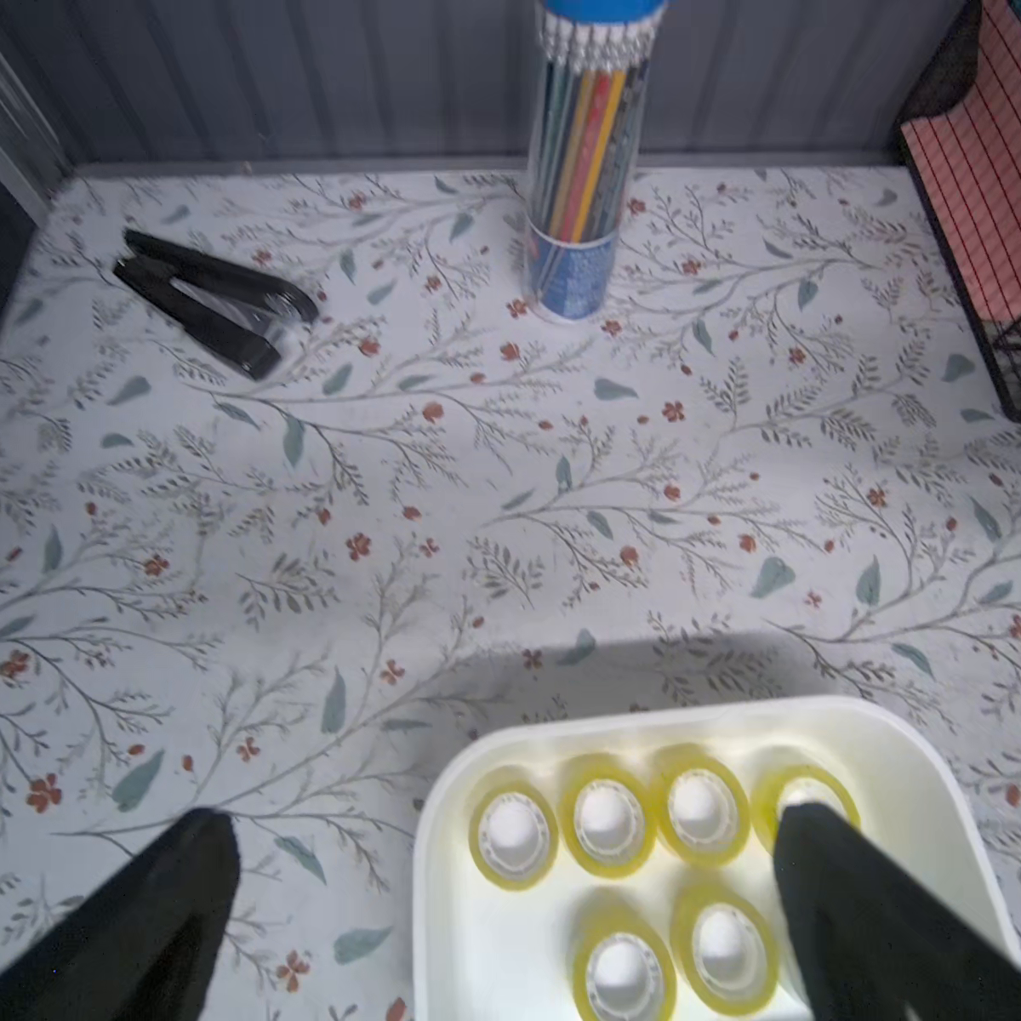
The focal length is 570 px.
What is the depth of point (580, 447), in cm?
40.0
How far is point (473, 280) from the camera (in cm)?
46.0
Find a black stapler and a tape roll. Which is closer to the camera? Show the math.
Black stapler: pixel (231, 303), depth ≈ 42.0 cm
Tape roll: pixel (724, 948), depth ≈ 28.7 cm
Compare the depths: 28.7 < 42.0
Closer to the camera: tape roll
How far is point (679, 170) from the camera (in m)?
0.510
